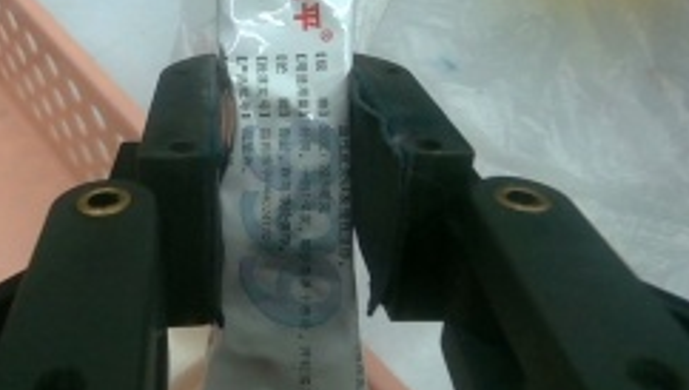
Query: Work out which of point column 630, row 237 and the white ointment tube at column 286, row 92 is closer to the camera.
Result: white ointment tube at column 286, row 92
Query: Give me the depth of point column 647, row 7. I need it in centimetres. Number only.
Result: 35.3
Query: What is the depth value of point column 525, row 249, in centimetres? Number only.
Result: 7.2
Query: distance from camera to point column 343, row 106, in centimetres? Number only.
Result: 9.2
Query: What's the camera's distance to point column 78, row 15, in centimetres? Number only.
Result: 30.3
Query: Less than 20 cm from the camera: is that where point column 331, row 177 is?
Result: yes
